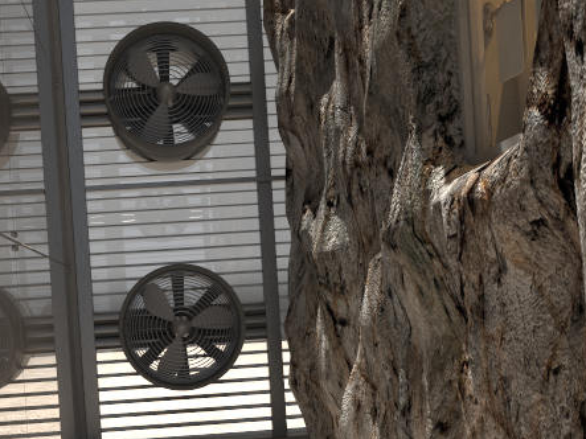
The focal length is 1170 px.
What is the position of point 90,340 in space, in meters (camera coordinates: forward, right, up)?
(15.86, -2.77, -1.65)

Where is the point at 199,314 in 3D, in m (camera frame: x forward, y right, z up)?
(15.27, -1.23, -1.24)

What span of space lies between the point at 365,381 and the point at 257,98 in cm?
753

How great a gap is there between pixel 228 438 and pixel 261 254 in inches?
102

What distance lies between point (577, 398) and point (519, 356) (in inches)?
19.2

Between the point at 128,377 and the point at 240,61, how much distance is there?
15.1 ft

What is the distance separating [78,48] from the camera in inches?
641

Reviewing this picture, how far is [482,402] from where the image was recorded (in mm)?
5827

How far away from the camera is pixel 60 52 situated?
52.6ft

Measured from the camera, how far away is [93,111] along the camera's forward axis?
16.1 meters

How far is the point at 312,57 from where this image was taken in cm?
1180

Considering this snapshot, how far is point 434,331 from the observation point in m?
7.33

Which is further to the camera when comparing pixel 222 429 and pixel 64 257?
pixel 222 429

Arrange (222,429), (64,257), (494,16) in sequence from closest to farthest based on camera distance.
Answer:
(494,16) → (64,257) → (222,429)

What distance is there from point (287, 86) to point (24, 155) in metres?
3.38

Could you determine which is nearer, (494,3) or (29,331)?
(494,3)

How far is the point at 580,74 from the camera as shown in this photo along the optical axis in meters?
4.47

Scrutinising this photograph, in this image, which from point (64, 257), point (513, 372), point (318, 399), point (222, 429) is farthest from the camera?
point (222, 429)

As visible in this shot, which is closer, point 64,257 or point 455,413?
point 455,413

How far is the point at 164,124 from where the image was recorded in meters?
15.2

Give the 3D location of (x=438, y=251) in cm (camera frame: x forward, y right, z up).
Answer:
(680, 83, -19)

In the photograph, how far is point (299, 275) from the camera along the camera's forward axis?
14.0m

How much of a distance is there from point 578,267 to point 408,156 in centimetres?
226
